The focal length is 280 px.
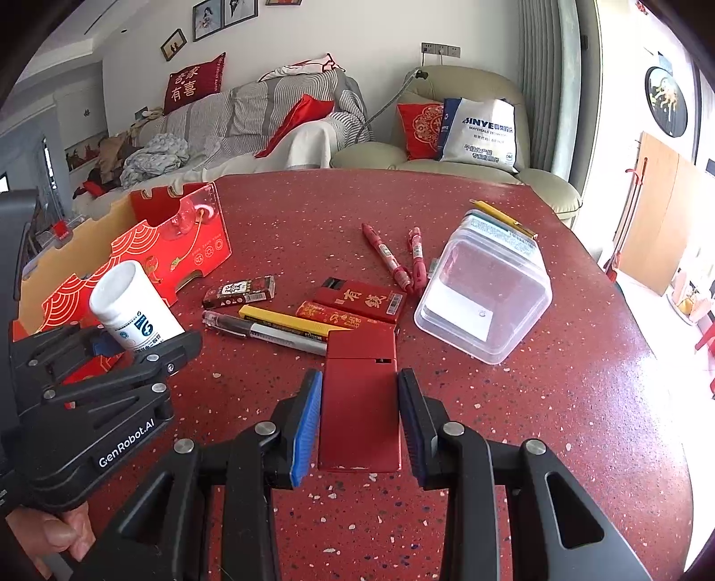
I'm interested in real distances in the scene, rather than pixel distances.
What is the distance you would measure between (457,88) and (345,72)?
79.9cm

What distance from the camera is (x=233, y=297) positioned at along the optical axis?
0.220 metres

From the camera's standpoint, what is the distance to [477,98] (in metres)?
1.070

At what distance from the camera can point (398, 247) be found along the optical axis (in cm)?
29.1

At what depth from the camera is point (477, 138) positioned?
85.6cm

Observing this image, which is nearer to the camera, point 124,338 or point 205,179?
point 124,338

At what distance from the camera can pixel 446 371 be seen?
0.563 ft

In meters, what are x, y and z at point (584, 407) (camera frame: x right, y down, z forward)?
(0.159, 0.072, 0.136)

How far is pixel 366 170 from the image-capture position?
540mm

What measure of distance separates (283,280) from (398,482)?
19.6 centimetres

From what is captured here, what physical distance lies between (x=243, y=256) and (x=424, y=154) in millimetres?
1128

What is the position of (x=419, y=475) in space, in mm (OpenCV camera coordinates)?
(17, 48, 66)

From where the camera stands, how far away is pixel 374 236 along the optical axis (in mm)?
289

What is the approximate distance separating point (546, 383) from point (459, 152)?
3.444ft

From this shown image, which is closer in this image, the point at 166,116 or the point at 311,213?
the point at 311,213

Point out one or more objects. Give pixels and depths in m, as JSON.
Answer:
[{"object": "flat red box", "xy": [360, 402], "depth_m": 0.111}]

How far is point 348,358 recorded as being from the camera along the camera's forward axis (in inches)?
4.91

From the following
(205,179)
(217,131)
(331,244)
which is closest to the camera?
(331,244)
